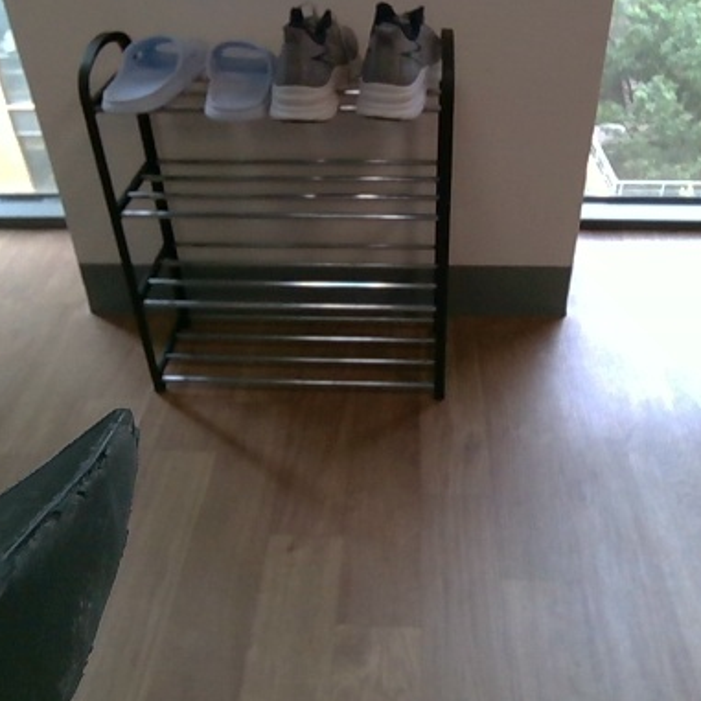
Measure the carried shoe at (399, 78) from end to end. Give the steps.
Real span ≈ 15.2 cm
Edges: (394, 118), (410, 11)
Span in pixels = sqrt((410 - 394)^2 + (118 - 11)^2) = 108 px
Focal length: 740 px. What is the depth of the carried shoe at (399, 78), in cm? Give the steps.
Depth = focal length * real span / span in pixels = 740 * 15.2 / 108 = 104.1 cm
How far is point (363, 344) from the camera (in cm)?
130.5
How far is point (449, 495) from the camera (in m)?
1.035
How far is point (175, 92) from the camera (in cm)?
104.0
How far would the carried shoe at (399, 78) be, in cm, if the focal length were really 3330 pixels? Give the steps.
Depth = focal length * real span / span in pixels = 3330 * 15.2 / 108 = 468.7 cm
